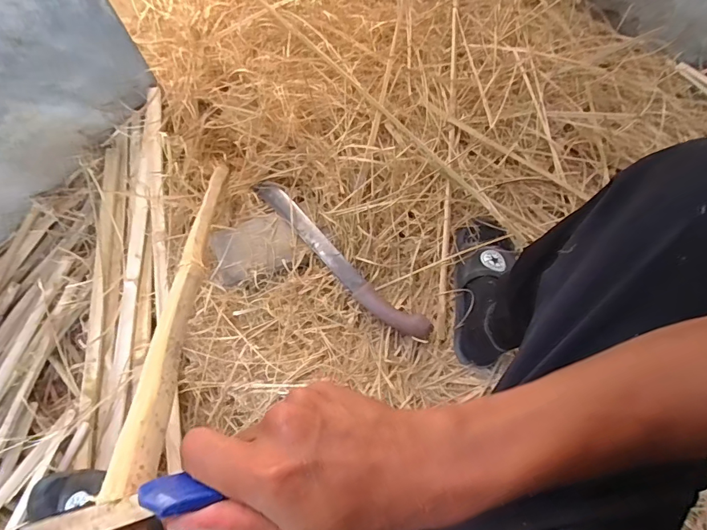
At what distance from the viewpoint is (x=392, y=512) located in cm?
20.3

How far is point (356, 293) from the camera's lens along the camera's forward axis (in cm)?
72.0

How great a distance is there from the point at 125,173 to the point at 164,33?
1.322 feet

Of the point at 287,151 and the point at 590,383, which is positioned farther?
the point at 287,151

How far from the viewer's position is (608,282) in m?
0.341

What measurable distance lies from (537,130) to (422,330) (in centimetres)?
42.5

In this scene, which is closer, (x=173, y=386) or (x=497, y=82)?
(x=173, y=386)

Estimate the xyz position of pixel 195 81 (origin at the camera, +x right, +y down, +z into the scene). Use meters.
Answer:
(-0.320, -0.370, 0.868)

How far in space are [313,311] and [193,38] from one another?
627 millimetres

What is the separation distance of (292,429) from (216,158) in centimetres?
75.7

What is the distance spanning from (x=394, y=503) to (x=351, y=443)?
33mm

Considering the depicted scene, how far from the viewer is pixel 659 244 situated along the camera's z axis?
12.04 inches

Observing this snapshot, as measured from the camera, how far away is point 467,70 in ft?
2.655

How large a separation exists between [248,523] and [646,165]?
1.130 ft

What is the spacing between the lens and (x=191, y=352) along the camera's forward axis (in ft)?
2.378

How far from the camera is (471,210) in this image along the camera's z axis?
0.777 meters

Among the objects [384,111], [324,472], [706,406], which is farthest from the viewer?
[384,111]

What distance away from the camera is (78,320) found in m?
0.748

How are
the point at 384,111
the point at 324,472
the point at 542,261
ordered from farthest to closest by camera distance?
the point at 384,111, the point at 542,261, the point at 324,472

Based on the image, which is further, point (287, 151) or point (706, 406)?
point (287, 151)

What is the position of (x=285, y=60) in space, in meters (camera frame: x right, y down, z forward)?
(-0.129, -0.385, 0.811)

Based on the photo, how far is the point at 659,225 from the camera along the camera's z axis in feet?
1.012

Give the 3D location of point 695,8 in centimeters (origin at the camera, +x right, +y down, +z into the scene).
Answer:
(64.8, -48.6, 83.7)
